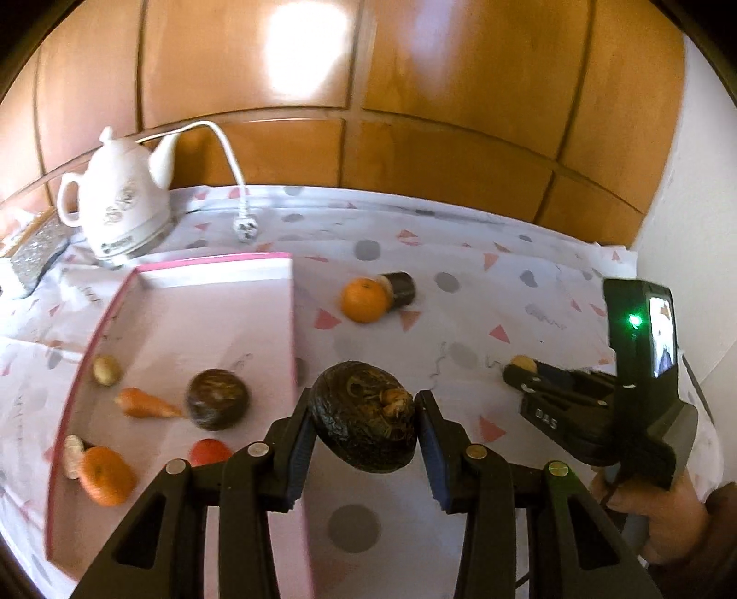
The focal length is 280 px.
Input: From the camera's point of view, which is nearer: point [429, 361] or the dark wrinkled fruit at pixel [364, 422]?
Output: the dark wrinkled fruit at pixel [364, 422]
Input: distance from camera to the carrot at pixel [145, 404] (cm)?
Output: about 14.7 centimeters
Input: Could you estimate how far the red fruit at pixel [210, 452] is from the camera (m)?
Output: about 0.130 meters
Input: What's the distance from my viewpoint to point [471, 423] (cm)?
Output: about 19.7 centimeters
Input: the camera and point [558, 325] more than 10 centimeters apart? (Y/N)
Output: Y
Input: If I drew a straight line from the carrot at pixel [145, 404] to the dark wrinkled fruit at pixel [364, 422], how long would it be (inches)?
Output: about 6.4 inches
